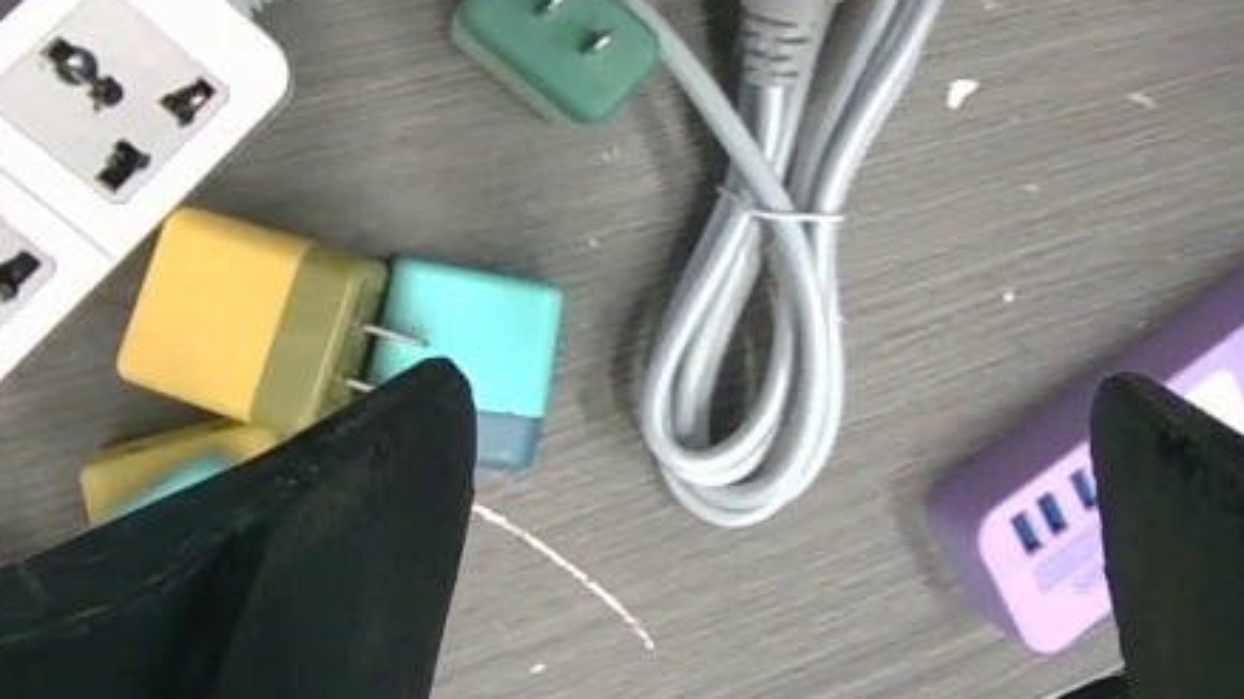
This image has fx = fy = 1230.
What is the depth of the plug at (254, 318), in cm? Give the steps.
Real size ≈ 4.0 cm
Edges: (224, 415), (282, 233)
Size in the image = √((282 − 224)² + (415 − 233)²) = 191 px
Distance = focal length × real size / size in the image = 1230 × 4.0 / 191 = 25.8 cm
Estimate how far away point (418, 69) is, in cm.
30.4
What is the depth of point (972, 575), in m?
0.348
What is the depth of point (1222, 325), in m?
0.371
